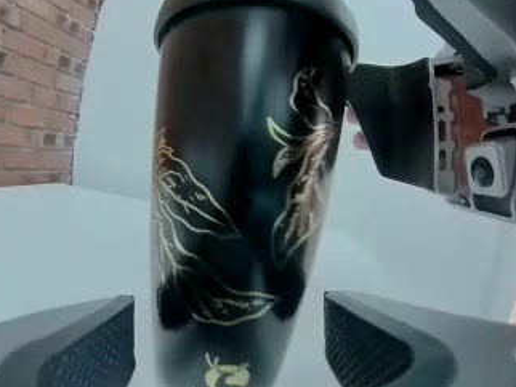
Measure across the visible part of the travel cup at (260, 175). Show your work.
Physical size: about 6.5 cm
Edge pixels: (153, 174), (332, 177)
Size in the image = sqrt((332 - 153)^2 + (177 - 174)^2) = 179 px
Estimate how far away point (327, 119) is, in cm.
7.7
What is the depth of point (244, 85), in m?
0.07
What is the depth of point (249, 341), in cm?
8.2
